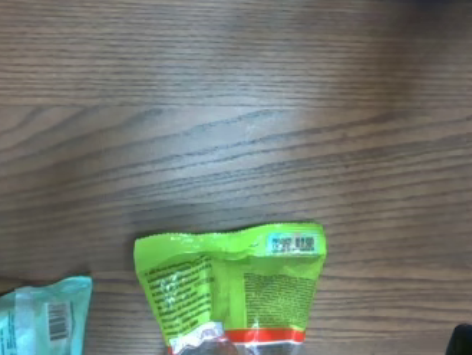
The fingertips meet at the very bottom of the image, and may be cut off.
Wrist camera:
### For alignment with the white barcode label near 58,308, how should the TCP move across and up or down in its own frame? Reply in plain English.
Go 9.2 cm to the left and 14.4 cm down.

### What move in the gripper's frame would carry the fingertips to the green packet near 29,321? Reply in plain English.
In the end effector's frame, the offset from the fingertips to the green packet near 29,321 is 10.8 cm to the left, 14.5 cm down and 16.7 cm forward.

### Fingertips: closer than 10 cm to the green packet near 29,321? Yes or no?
no

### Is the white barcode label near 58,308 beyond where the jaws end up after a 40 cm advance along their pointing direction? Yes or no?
no

